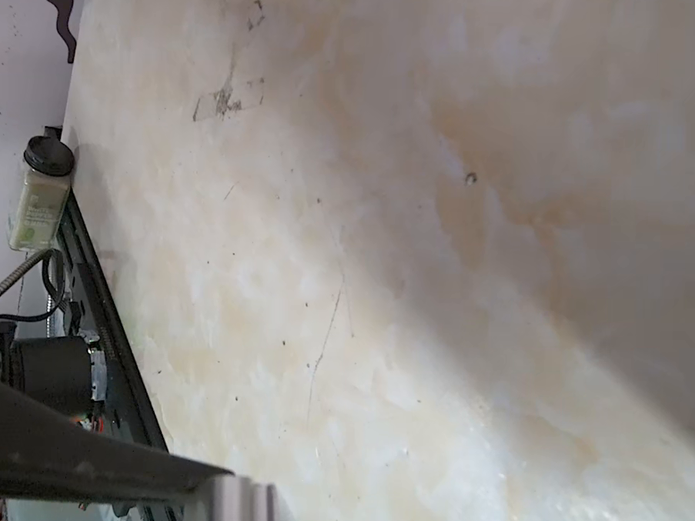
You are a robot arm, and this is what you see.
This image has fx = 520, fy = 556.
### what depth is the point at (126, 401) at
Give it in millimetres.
334 millimetres

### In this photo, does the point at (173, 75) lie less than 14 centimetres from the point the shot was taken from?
No

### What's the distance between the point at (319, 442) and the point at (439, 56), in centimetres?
13.6 centimetres

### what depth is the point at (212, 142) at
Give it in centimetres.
27.3 centimetres

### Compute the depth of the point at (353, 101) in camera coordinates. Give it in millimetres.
198 millimetres

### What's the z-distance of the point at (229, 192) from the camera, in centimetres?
25.9 centimetres

